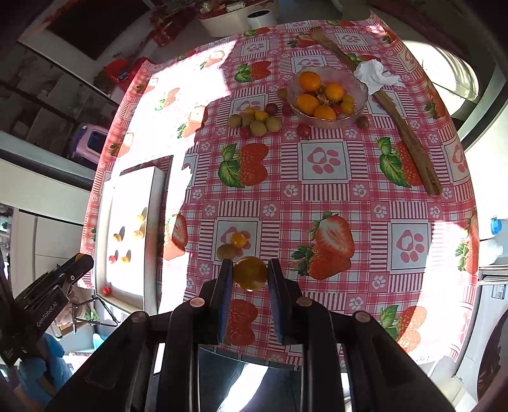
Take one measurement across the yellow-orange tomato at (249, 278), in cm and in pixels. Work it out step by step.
True span ≈ 2.3 cm
Endpoints: (248, 291), (251, 256)
Apparent span = √((251 - 248)² + (291 - 256)²) = 35 px
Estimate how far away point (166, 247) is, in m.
0.327
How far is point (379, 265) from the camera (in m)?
0.206
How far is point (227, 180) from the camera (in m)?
0.307
